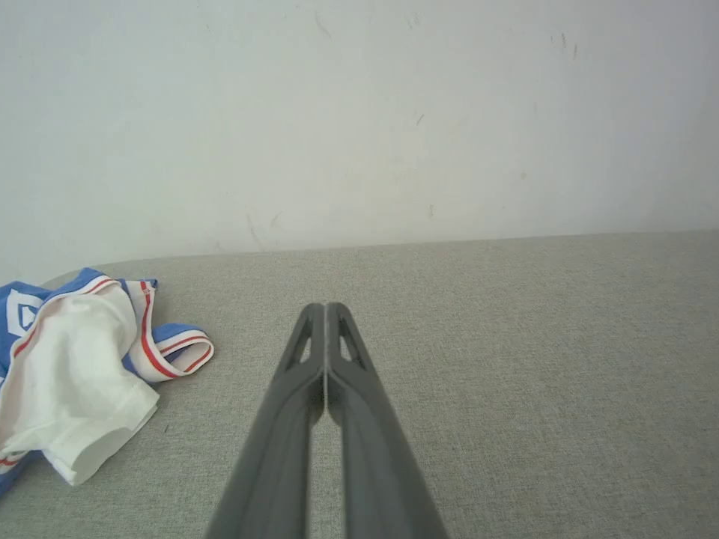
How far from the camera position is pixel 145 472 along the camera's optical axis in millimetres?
208

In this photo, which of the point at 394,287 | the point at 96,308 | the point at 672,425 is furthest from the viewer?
the point at 394,287

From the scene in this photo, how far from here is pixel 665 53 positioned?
455mm

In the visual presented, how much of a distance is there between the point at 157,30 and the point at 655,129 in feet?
2.098

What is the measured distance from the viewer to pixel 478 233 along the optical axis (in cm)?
57.9

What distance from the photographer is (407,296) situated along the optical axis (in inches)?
13.68

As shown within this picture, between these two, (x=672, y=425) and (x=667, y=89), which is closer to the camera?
(x=672, y=425)

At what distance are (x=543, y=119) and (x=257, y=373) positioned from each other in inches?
18.57

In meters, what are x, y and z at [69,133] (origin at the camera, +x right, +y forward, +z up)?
(-0.375, 0.450, 0.177)

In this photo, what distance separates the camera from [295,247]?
567mm

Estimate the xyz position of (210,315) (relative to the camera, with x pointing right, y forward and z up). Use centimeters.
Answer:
(-13.9, 33.0, -4.3)

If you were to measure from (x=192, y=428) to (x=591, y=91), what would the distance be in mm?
574

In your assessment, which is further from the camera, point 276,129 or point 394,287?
point 276,129

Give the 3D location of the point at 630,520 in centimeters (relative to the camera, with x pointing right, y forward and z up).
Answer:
(14.4, 18.7, -13.3)

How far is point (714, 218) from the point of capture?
59.2cm

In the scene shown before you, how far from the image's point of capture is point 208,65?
16.74 inches

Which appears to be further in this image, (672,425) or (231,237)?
(231,237)

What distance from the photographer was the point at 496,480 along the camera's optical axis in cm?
20.4

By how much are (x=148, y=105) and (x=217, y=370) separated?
14.24 inches

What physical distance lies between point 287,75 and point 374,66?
0.103 metres

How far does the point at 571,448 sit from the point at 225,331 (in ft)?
0.875

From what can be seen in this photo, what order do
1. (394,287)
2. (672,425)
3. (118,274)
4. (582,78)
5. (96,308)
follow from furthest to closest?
(582,78) → (118,274) → (394,287) → (96,308) → (672,425)

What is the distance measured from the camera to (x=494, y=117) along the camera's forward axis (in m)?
0.485
